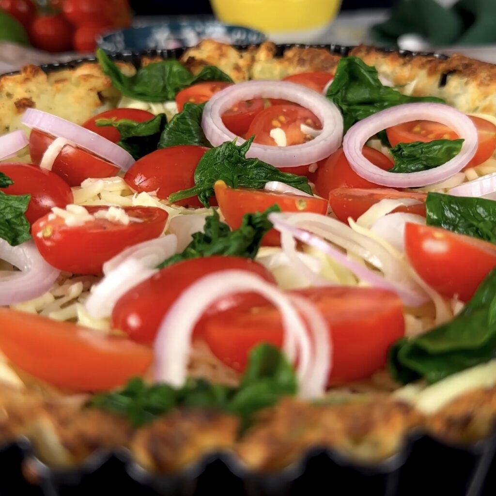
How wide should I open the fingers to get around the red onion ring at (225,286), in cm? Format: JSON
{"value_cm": 2.6}

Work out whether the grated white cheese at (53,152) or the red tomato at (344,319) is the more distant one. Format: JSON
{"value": "grated white cheese"}

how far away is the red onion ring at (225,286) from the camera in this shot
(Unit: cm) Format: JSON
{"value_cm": 14.1}

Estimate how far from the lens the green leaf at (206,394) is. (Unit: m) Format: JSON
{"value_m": 0.131}

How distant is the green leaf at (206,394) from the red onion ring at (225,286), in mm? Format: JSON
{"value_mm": 18}

